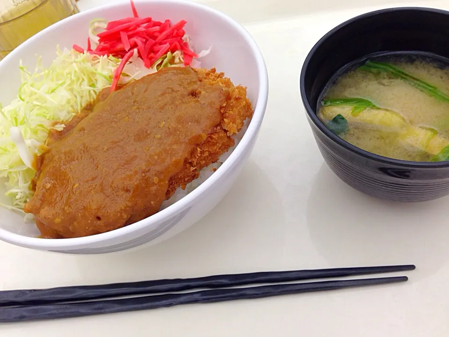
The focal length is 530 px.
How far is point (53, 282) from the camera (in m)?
0.30
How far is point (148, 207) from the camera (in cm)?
27.3
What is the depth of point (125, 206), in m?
0.27
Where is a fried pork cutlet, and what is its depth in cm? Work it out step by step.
Pixel: (134, 150)
Edge pixels: (35, 215), (239, 86)
Size in pixels = √((239 − 35)² + (215 − 86)²) = 241 px
Actual size ≈ 13.0 cm
Depth = focal length × actual size / size in pixels = 530 × 13.0 / 241 = 28.6 cm
